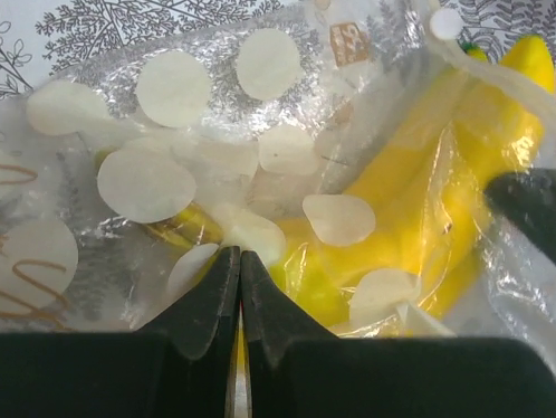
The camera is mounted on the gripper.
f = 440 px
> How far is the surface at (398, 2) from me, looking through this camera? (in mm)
224mm.
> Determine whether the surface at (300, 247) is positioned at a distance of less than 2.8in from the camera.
No.
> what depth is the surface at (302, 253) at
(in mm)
158mm.
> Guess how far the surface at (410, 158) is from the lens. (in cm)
19.0cm.
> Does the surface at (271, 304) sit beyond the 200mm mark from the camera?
No.
